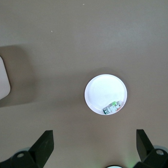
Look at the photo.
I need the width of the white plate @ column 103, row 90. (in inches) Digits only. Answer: 7.3
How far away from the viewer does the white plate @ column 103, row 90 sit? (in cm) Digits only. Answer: 62.2
